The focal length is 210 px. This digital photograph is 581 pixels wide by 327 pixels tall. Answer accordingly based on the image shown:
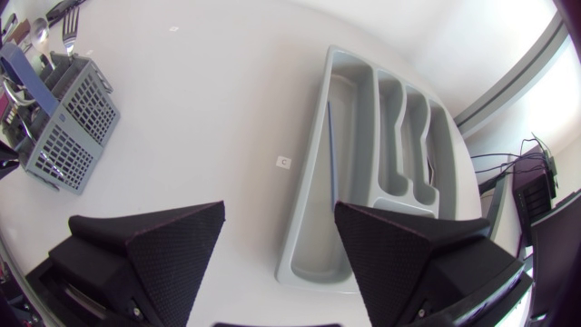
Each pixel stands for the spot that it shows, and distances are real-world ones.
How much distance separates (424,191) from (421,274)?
30.3cm

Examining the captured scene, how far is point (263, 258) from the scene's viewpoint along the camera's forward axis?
0.22 m

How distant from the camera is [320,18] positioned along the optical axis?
467mm

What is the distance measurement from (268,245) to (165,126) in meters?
0.21

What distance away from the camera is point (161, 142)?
0.805 feet

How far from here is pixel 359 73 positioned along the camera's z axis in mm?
334

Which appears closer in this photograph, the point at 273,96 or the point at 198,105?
the point at 198,105

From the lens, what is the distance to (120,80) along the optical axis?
0.27 meters

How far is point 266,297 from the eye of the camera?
0.20 metres

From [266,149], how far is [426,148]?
310 mm

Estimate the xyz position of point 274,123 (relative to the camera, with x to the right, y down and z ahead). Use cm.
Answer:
(-1.1, -4.1, 29.3)

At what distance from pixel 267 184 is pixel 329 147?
108mm

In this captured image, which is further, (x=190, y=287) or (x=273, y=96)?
(x=273, y=96)

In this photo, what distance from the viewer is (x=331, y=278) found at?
0.676 feet

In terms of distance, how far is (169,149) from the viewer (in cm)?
24.4

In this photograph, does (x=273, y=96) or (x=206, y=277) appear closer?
(x=206, y=277)

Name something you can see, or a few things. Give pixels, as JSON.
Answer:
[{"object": "fork", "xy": [72, 21]}, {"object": "spoon", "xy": [41, 28]}, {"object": "grey mesh basket", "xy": [68, 128]}]

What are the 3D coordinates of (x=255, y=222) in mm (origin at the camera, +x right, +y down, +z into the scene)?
(-31, 81, 232)
